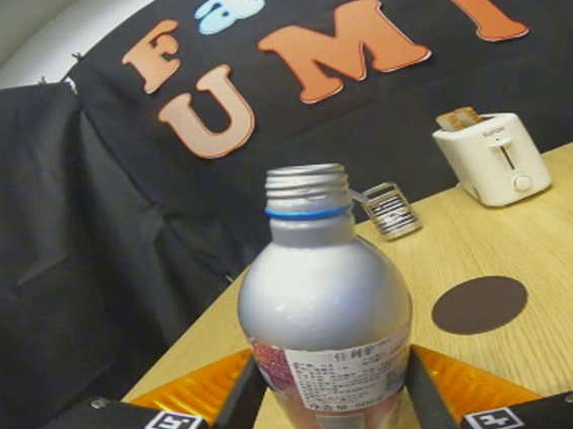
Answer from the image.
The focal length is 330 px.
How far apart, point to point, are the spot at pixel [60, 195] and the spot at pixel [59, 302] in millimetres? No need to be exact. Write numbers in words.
four hundred thirty-three millimetres
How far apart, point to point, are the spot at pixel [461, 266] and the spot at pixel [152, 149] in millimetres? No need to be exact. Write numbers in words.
one thousand one hundred fifty-two millimetres
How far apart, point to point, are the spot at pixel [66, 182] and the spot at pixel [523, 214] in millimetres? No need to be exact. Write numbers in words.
one thousand three hundred thirty-seven millimetres
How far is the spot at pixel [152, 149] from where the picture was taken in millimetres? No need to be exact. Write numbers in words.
one thousand one hundred eighty-six millimetres
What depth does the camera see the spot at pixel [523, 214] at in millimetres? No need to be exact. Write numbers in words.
three hundred ninety-four millimetres
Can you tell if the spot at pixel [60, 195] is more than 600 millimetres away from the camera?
yes
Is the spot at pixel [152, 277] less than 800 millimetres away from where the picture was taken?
no
